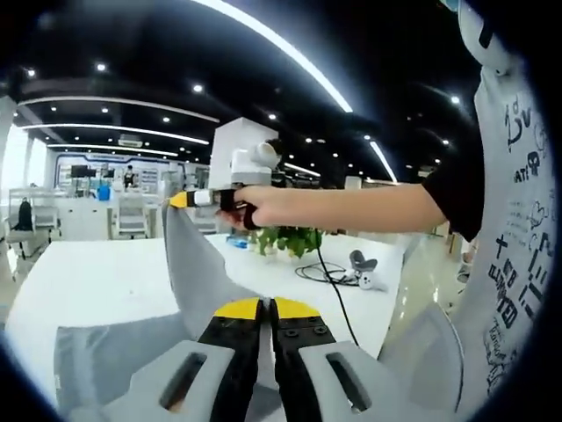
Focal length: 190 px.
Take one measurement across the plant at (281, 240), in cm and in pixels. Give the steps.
Real size ~ 30.5 cm
Edges: (257, 239), (320, 243)
Apparent size = sqrt((320 - 257)**2 + (243 - 239)**2) = 63 px
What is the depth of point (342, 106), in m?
2.461
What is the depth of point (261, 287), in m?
0.632
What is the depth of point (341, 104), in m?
2.392
